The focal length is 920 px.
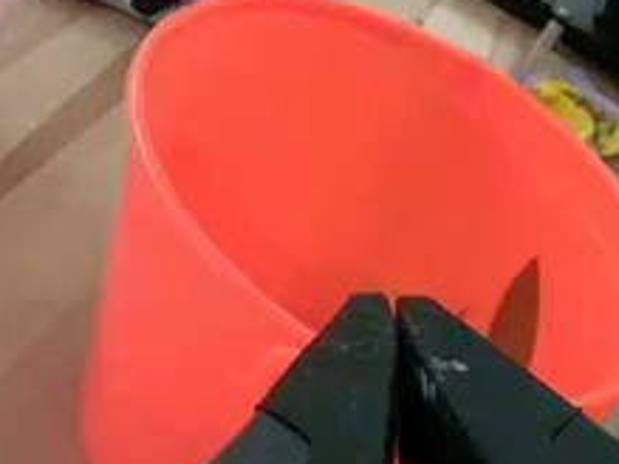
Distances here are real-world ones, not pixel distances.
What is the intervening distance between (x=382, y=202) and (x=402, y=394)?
0.720 feet

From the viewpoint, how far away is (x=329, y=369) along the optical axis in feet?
0.270

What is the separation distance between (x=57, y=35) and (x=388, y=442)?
37.0 centimetres

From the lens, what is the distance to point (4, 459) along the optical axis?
0.256 m

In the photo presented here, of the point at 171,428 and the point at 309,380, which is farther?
the point at 171,428

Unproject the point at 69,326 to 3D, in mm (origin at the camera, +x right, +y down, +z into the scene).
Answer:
(-77, 30, 297)

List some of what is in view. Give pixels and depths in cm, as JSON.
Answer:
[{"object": "orange cup", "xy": [380, 244], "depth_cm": 31.1}]

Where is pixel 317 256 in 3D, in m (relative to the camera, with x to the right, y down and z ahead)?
(0.003, 0.008, 0.317)

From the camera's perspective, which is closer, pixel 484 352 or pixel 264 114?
pixel 484 352

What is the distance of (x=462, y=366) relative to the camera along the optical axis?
8.4cm

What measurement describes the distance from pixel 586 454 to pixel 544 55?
0.569m

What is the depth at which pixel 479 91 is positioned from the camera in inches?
11.17

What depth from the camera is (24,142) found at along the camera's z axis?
34.8 cm

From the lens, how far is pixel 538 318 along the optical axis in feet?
0.896

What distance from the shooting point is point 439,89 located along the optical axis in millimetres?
286

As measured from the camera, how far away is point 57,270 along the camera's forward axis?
12.26 inches

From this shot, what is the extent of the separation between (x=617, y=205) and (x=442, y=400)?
0.193 meters
